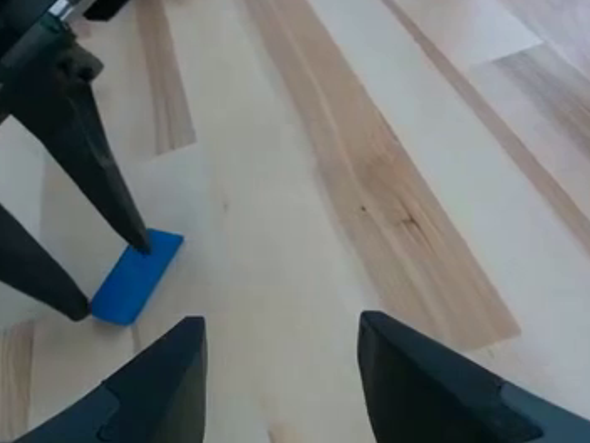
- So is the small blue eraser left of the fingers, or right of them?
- The answer is left.
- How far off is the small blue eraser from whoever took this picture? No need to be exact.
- The camera is 23 cm from the small blue eraser.
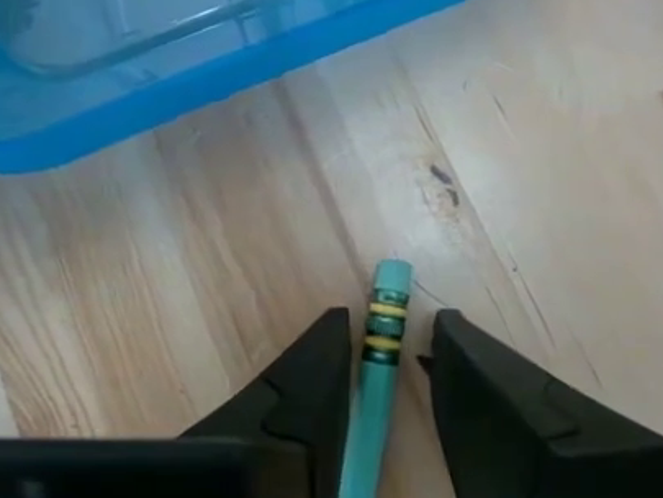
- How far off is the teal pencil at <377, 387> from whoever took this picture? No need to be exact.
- The camera is 9 cm from the teal pencil at <377, 387>.
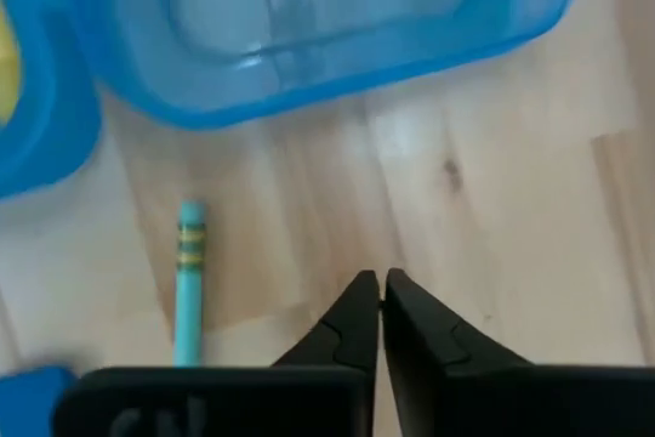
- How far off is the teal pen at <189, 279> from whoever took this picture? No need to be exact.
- The camera is 12 cm from the teal pen at <189, 279>.
